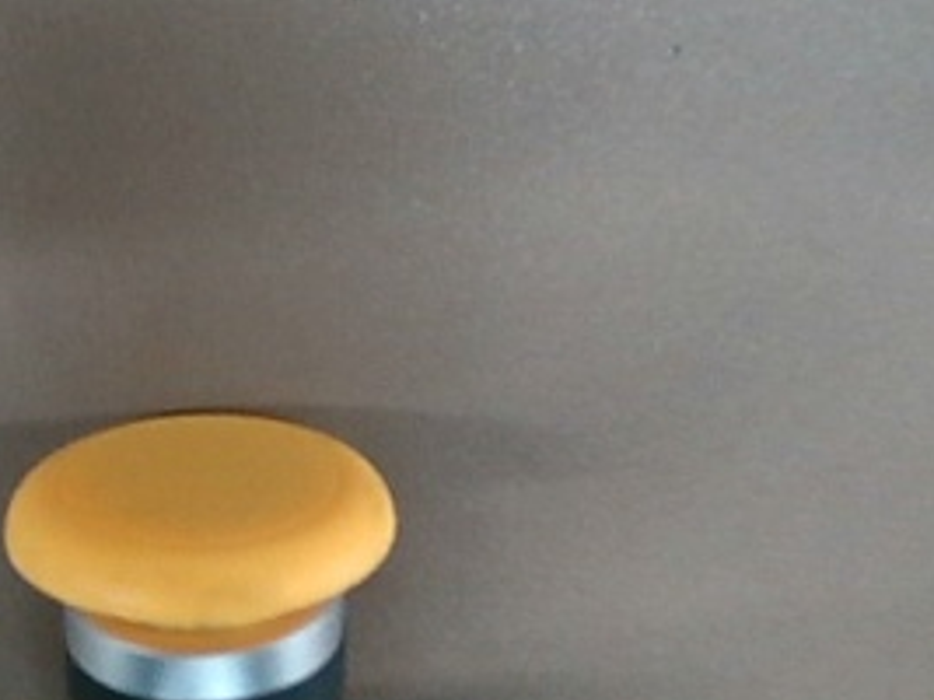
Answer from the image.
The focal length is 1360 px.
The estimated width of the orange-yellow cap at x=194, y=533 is 3.7 centimeters.
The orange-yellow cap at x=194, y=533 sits 12.3 centimeters from the camera.
